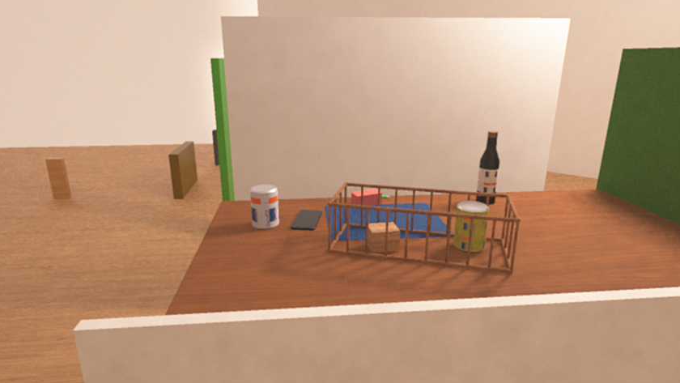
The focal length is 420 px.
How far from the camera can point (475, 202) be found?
1.04 meters

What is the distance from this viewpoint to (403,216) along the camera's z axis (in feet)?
4.11

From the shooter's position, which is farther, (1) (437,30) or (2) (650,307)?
(1) (437,30)

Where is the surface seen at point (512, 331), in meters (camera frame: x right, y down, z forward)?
(0.221, 0.180, 0.544)

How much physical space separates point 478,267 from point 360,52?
1.01 metres

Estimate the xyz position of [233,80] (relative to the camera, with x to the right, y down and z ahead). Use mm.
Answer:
(-407, -425, 1606)

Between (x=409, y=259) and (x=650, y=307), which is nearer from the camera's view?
(x=650, y=307)

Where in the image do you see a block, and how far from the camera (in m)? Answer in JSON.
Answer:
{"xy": [367, 197], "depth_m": 1.335}

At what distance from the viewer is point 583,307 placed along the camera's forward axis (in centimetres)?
54.4

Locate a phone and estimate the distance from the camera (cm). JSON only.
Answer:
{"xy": [306, 220], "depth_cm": 119.9}

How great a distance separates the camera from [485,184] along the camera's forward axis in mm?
1339

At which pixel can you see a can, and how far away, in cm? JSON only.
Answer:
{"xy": [465, 226], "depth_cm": 100.5}

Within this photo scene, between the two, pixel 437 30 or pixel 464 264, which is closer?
pixel 464 264

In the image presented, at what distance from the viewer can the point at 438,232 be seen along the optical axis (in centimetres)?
111.3

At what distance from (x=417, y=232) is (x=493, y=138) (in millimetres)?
425

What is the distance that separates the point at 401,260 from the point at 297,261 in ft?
0.79

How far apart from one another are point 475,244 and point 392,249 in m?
0.20

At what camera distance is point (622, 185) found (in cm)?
140.4

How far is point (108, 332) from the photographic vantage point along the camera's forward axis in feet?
1.59

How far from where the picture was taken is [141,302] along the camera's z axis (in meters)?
1.97
